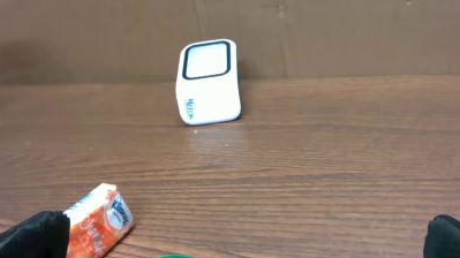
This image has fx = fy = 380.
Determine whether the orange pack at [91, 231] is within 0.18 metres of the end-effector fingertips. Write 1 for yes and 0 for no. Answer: 0
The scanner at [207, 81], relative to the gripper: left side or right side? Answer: Left!
